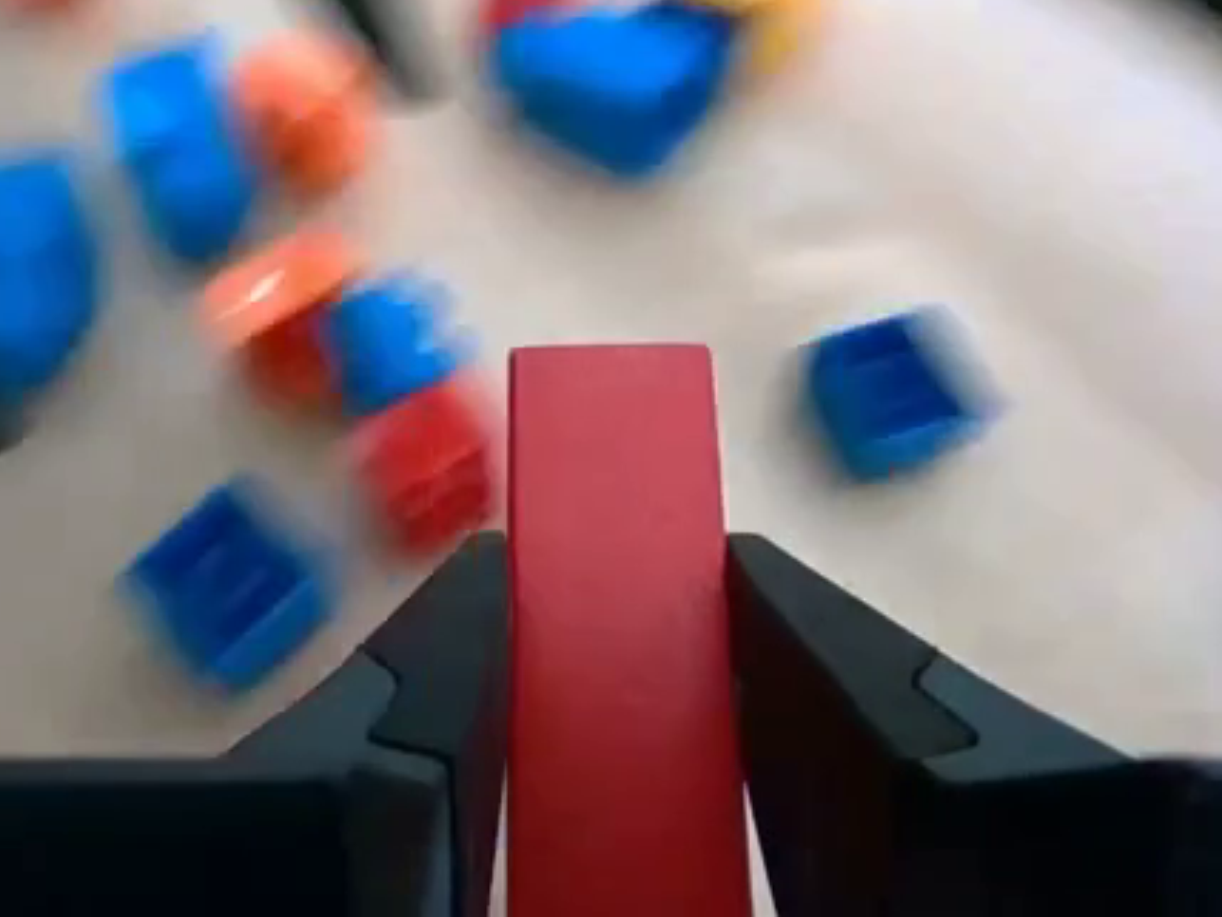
[request] Were the two exactly the same model, which would appear bigger in this gripper's view, the red block at <628, 815> or the blue cube at <229, 585>?
[reply] The red block.
[request] Suppose the blue cube at <229, 585> and the red block at <628, 815> trade spots. Would the blue cube at <229, 585> then be the one farther right in the image?
[reply] Yes.
[request] In a depth map coloured red for near and blue for far, would the blue cube at <229, 585> be redder than the red block at <628, 815>?
[reply] No.
[request] Tapping the red block at <628, 815> on its right side as the camera sees it: will that move the red block at <628, 815> away from the blue cube at <229, 585>?
[reply] No.
